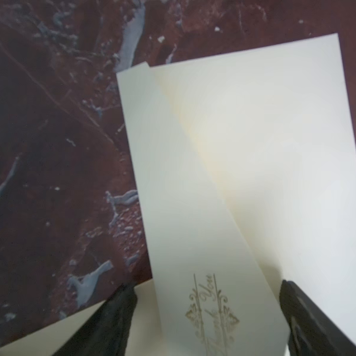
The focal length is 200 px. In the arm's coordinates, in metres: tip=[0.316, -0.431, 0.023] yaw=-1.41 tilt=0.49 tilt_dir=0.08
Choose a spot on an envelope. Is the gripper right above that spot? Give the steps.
Envelope: at (262, 154)
Where the gripper would land: (206, 288)
Error right in the picture ≈ 0.028 m
Error up in the picture ≈ 0.061 m
Picture right, in the arm's axes = (cos(yaw), sin(yaw)) = (cos(-1.41), sin(-1.41)) = (0.160, -0.987)
Picture up, in the arm's axes = (-sin(yaw), cos(yaw)) = (0.987, 0.160)
Move = error right × picture right + error up × picture up = 0.028 × (0.160, -0.987) + 0.061 × (0.987, 0.160) = (0.065, -0.018) m
Target = tip + move = (0.316, -0.431) + (0.065, -0.018) = (0.381, -0.449) m
Length of the move = √(0.065² + (-0.018)²) = 0.067 m
Lined up (within 0.02 m)? 0.067 ≥ 0.02, so no
